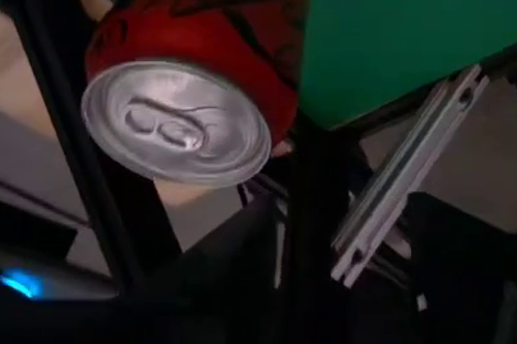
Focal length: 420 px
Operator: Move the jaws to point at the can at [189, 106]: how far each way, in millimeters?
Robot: left 41, up 26
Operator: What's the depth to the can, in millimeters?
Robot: 112
